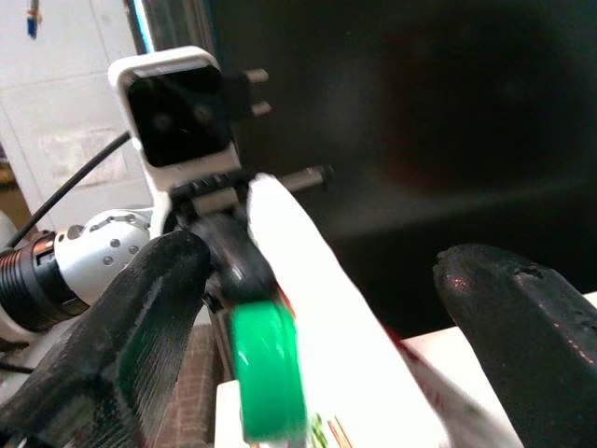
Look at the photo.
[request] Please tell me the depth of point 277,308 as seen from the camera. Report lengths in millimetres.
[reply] 102
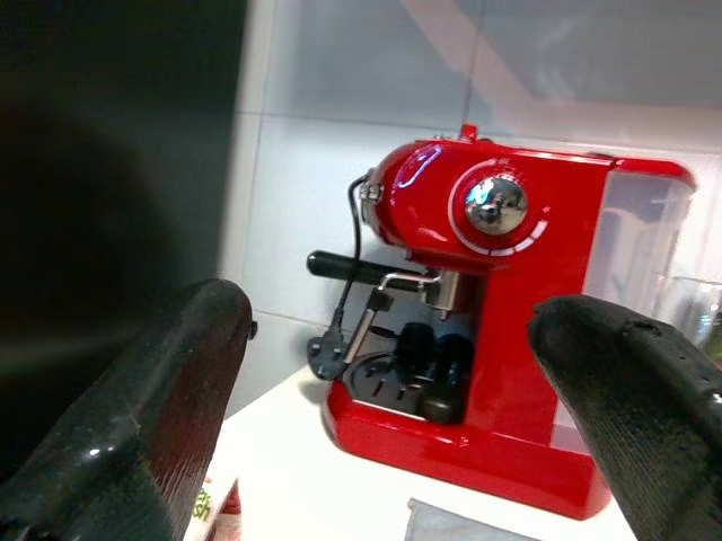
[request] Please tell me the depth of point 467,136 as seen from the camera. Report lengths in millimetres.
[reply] 439
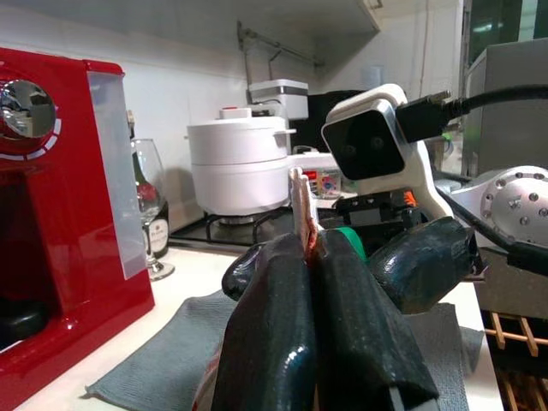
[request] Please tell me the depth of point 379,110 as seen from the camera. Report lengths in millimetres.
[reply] 181
